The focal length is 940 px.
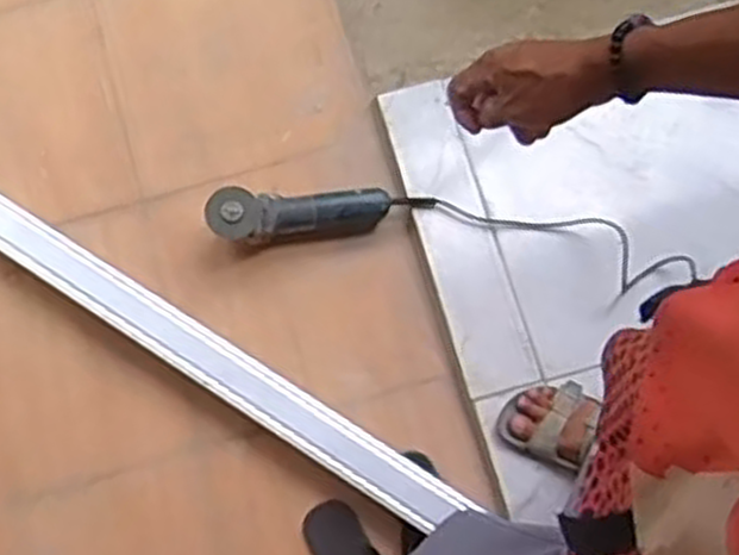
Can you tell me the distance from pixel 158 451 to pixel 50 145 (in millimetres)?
496

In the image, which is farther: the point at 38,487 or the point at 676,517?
the point at 38,487

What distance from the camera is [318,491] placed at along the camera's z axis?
4.376ft

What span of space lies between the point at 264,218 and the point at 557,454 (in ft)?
1.704

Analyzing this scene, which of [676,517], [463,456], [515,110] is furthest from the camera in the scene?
[463,456]

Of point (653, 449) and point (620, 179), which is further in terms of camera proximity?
point (620, 179)

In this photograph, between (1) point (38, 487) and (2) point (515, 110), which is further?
(1) point (38, 487)

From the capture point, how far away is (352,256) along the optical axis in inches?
55.30

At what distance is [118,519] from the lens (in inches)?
52.93

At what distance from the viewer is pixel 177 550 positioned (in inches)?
52.82

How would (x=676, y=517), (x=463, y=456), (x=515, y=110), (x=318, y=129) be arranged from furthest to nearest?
1. (x=318, y=129)
2. (x=463, y=456)
3. (x=515, y=110)
4. (x=676, y=517)

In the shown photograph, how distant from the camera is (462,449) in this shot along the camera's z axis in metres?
1.337

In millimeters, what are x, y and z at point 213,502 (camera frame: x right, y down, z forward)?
(-223, 317, 1348)

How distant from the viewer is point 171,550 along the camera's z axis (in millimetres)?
1341

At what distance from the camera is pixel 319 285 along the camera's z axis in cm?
139.5

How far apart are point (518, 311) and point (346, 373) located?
0.261 metres

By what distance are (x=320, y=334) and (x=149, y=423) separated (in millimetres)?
277

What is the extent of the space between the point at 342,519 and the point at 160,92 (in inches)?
28.02

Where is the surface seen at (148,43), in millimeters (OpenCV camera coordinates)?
(-360, -380, 1485)

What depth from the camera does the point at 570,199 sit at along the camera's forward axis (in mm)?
1415

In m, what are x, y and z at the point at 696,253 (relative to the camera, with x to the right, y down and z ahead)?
(0.467, -0.037, 1.397)

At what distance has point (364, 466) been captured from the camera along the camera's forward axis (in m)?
1.303

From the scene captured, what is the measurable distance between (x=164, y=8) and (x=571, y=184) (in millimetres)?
706
